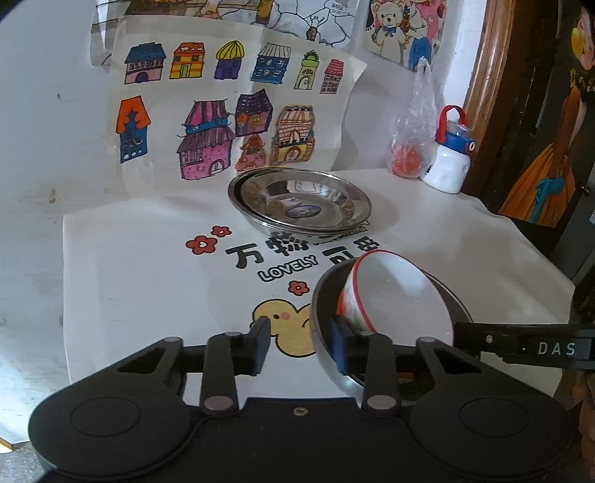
Q: depth from camera for the white bowl located at [394, 297]
Reply in plain English.
A: It's roughly 18.7 cm from the lens.
Q: Point [213, 147] vs point [505, 440]: how much deeper into the scene is the first? Reply in plain English.
A: Roughly 30.3 cm farther from the camera.
Q: How far into the scene is the metal bowl located at [327, 297], counting from the camera? Reply in plain English.
A: It's 17.3 cm away.
Q: I need to know which of point [406, 166] and point [482, 258] is farther from the camera. Reply in plain English.
A: Point [406, 166], by depth.
Q: Quick check: how far is point [505, 440] from the white bowl located at [394, 297]? Reply in plain English.
A: That's roughly 15.2 cm.
